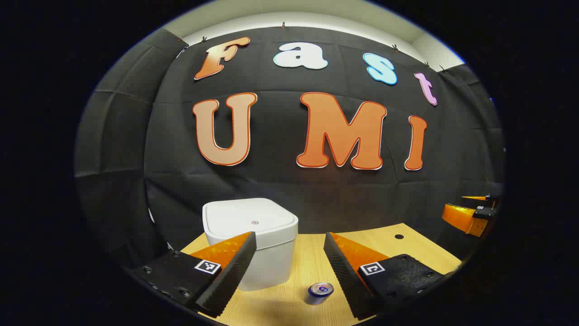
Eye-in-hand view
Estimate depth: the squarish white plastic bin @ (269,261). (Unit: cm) 27.4 centimeters.
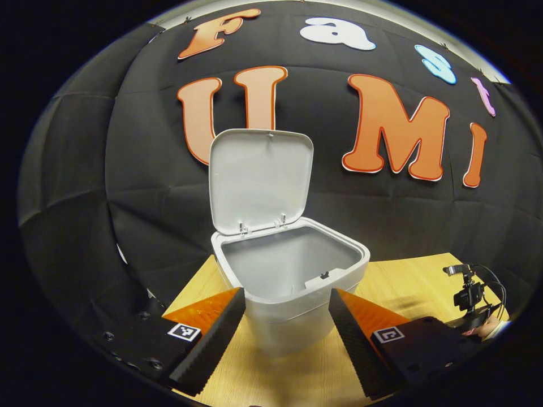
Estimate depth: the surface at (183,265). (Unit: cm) 61.9 centimeters.
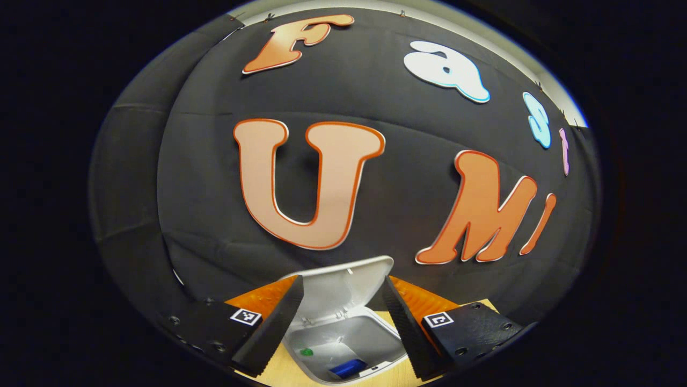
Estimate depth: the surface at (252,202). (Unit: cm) 36.9 centimeters.
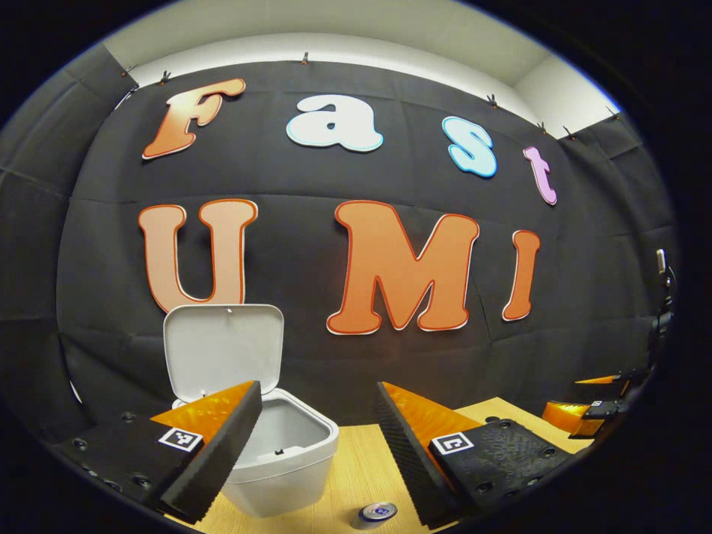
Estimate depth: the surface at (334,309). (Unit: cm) 49.7 centimeters.
